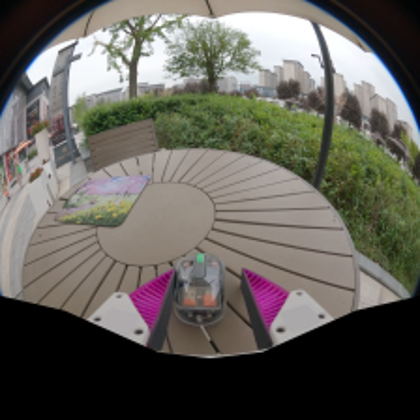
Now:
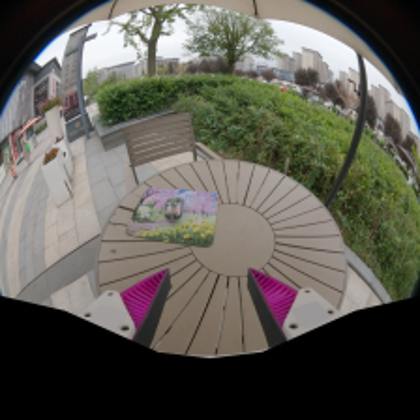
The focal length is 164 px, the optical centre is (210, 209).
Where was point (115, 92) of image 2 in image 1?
[96, 115]
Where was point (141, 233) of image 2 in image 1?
[63, 217]
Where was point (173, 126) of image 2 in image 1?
[136, 133]
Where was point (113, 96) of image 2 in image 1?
[94, 118]
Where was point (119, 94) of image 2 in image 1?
[100, 117]
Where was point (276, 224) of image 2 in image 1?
[220, 197]
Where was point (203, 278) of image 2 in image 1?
[96, 263]
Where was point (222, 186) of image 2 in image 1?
[159, 169]
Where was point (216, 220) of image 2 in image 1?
[137, 199]
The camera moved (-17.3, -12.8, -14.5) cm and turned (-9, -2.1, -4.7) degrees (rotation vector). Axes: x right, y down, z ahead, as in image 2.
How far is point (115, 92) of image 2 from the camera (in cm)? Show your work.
Match in image 1: (96, 115)
Lens distortion: too large to triangulate
Estimated depth: about 213.5 cm
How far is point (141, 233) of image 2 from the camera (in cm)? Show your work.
Match in image 1: (63, 217)
Lens distortion: too large to triangulate
Estimated depth: about 45.7 cm
